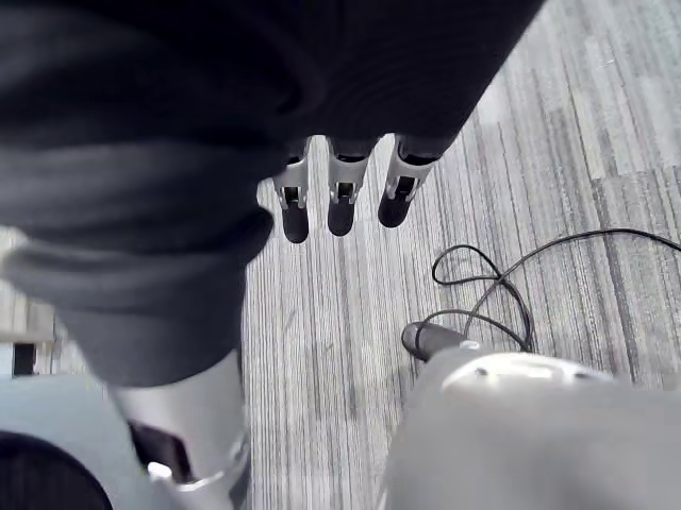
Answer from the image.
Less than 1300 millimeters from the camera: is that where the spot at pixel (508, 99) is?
yes
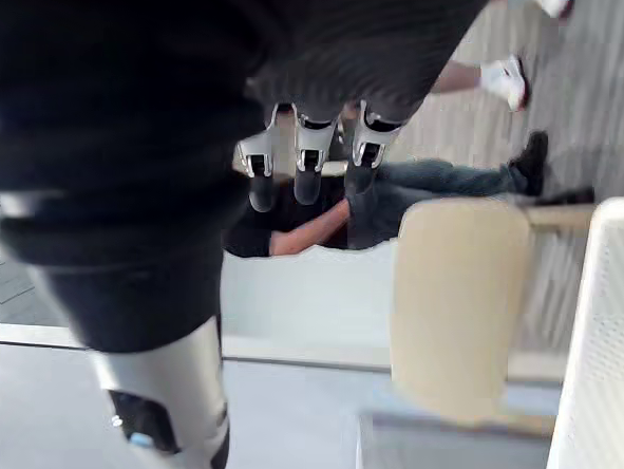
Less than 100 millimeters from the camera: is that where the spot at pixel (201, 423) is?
yes
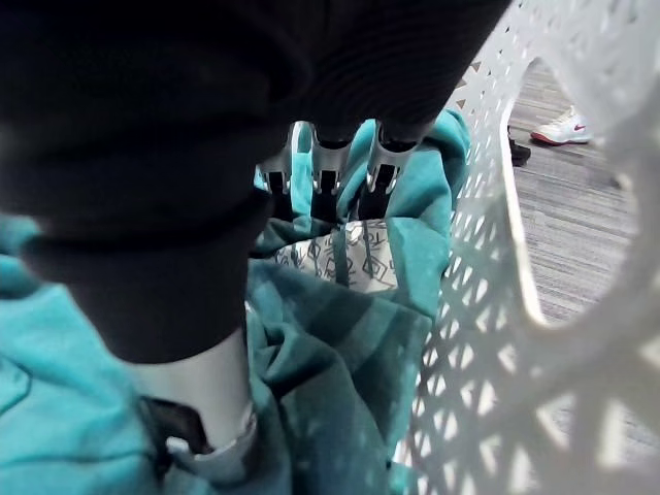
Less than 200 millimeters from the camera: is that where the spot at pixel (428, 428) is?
yes
